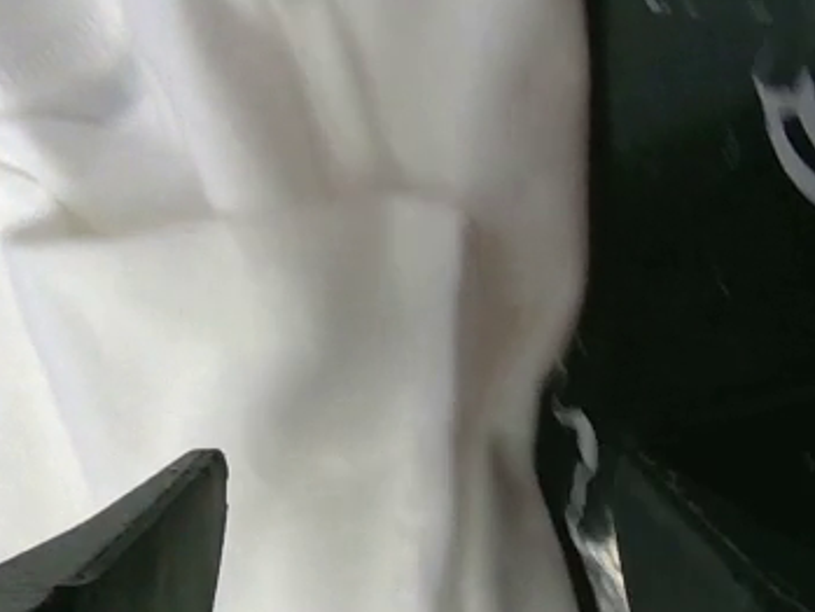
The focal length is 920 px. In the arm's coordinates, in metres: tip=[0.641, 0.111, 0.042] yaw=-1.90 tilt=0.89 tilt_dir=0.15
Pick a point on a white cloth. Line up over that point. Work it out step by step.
White cloth: pixel (223, 171)
Where the gripper would land: (437, 466)
Gap right in the picture ~ -0.035 m
Gap up in the picture ~ 0.050 m
Picture right, in the arm's axes = (cos(yaw), sin(yaw)) = (cos(-1.90), sin(-1.90)) = (-0.323, -0.946)
Picture up, in the arm's axes = (-sin(yaw), cos(yaw)) = (0.946, -0.323)
Move = gap right * picture right + gap up * picture up = -0.035 * (-0.323, -0.946) + 0.050 * (0.946, -0.323) = (0.059, 0.017) m
New position = tip + move = (0.641, 0.111) + (0.059, 0.017) = (0.700, 0.128) m
Length of the move = sqrt(0.059**2 + 0.017**2) = 0.061 m
Lined up already (within 0.02 m)? 0.061 >= 0.02, so no
